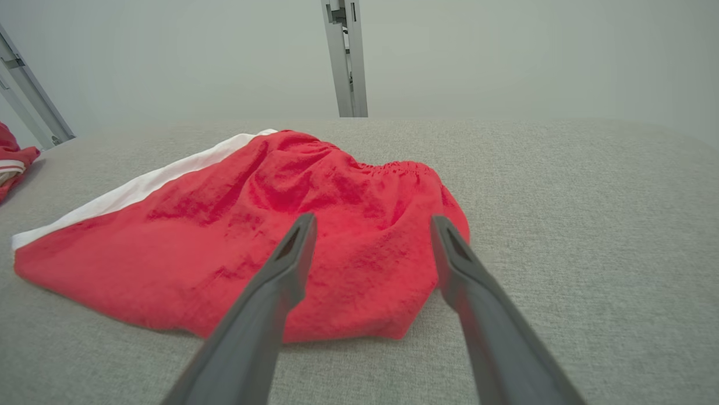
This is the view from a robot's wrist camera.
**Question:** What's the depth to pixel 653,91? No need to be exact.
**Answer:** 58 centimetres

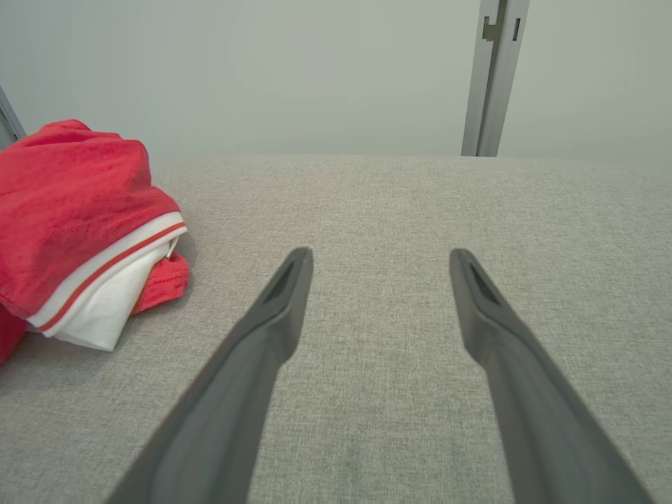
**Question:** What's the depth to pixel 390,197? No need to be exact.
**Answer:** 32 centimetres

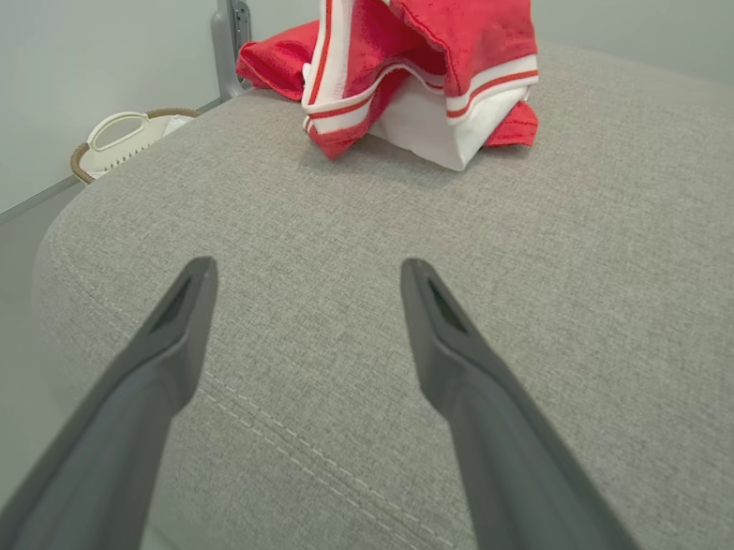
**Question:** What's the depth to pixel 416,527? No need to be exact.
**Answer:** 17 centimetres

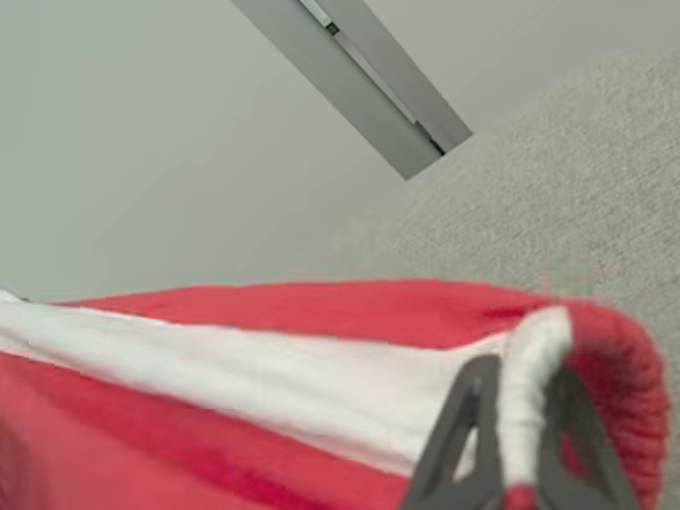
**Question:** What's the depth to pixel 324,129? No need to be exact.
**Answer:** 71 centimetres

